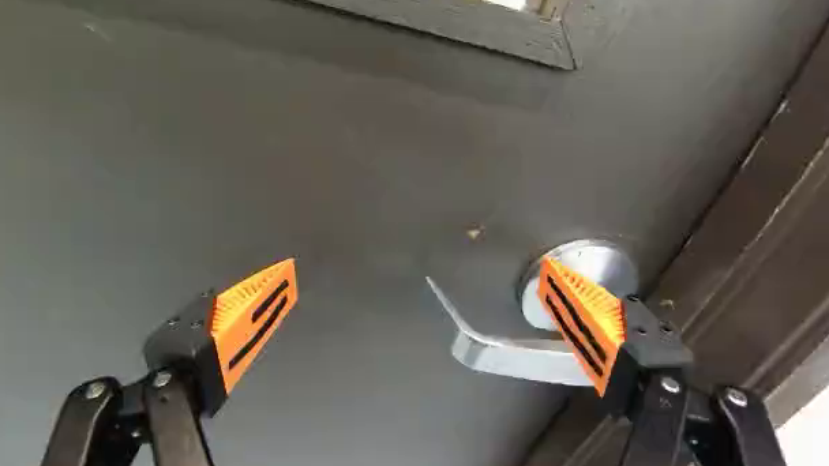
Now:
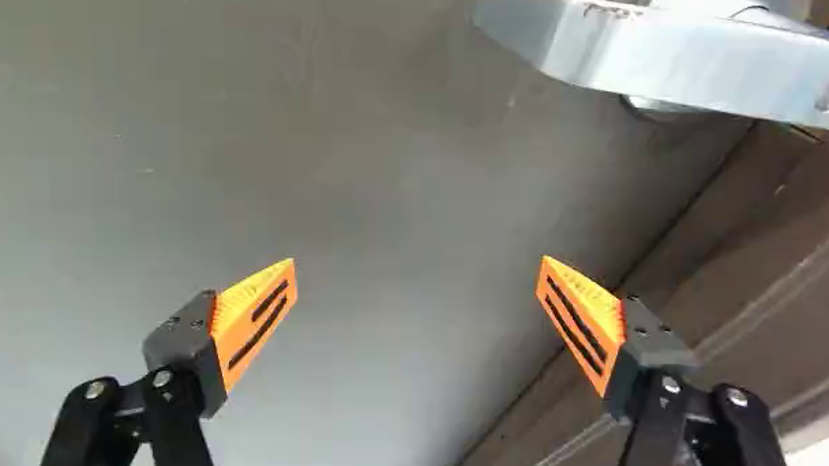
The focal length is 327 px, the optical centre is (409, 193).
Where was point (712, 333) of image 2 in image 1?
[585, 442]
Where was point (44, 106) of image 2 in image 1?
[175, 304]
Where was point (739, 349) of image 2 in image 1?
[599, 456]
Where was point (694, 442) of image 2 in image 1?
on the gripper
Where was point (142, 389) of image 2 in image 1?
on the gripper
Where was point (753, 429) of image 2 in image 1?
on the gripper
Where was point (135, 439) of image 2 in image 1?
on the gripper
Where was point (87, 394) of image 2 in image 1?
on the gripper
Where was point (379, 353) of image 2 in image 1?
[359, 453]
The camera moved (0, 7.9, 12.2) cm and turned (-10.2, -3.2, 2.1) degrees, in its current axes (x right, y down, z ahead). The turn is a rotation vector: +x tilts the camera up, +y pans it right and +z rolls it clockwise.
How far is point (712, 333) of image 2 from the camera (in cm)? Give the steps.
In image 1: (585, 442)
Lens distortion: small
Corrected for the turn = (585, 442) rotated by (10.2, 3.2, -2.1) degrees = (596, 360)
Parallax in x = 596 - 712 = -116 px
Pixels from centre = 596 - 409 = 187 px
Depth = (focal length * move right - pixels from centre * move ahead) / parallax = (327 * 0 - 187 * 12.2) / (-116) = (0 - 2281.4) / (-116) = -2281.4 / (-116) = 19.7 cm
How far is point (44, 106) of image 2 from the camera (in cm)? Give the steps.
In image 1: (175, 304)
Lens distortion: too large to triangulate
Depth: about 13.3 cm
